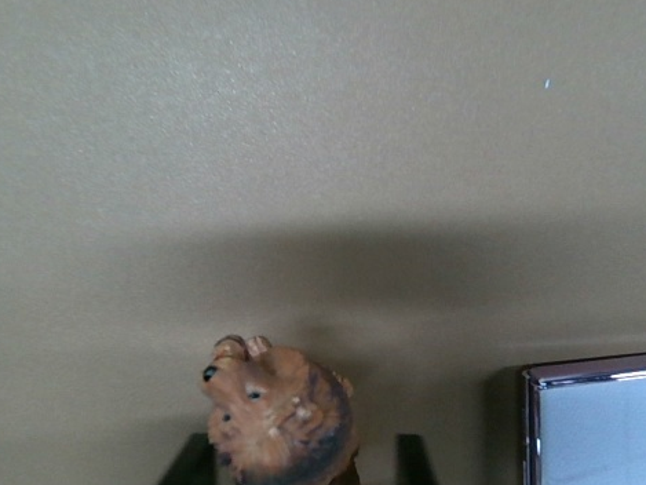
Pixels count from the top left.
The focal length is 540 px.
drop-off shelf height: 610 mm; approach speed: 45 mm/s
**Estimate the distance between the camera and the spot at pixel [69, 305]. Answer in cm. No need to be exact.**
In camera coordinates, the spot at pixel [69, 305] has a depth of 18 cm.

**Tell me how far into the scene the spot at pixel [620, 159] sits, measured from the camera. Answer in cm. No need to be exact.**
The depth of the spot at pixel [620, 159] is 18 cm.

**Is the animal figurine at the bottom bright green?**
No, the figurine is orange-brown with dark patches.

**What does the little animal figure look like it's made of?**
Painted resin or ceramic, by the look

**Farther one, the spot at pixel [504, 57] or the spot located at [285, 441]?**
Between the spot at pixel [504, 57] and the spot located at [285, 441], the one lying at greater depth is the spot at pixel [504, 57].

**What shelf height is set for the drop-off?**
610 mm

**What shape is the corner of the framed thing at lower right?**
Roughly a right angle

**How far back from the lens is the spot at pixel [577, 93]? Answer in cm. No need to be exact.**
The picture puts the spot at pixel [577, 93] at a depth of 18 cm.

